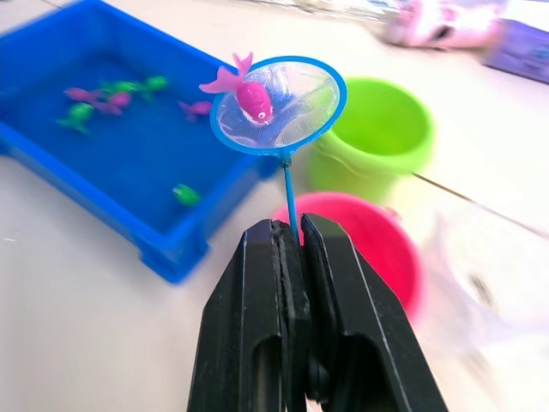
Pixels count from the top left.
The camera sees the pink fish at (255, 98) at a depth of 181 millimetres.
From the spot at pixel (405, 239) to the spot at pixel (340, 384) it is 205 millimetres.
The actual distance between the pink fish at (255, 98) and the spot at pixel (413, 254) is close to 158 millimetres.
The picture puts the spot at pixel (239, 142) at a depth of 168 millimetres.
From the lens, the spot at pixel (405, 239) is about 247 millimetres away.
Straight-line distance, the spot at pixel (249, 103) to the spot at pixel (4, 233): 285 millimetres.
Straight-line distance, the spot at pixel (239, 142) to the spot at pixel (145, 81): 318 millimetres.
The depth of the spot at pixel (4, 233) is 310 millimetres.
